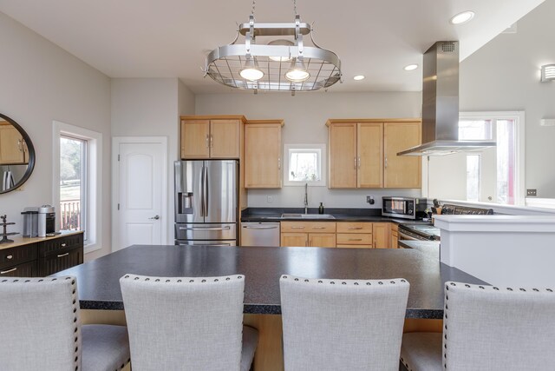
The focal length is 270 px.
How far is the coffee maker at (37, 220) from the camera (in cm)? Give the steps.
Opposite edges: (22, 221), (55, 221)
Real size ≈ 29.7 cm
Size in the image = 55 - 22 = 33 px
Depth = focal length * real size / size in the image = 270 * 29.7 / 33 = 243.0 cm
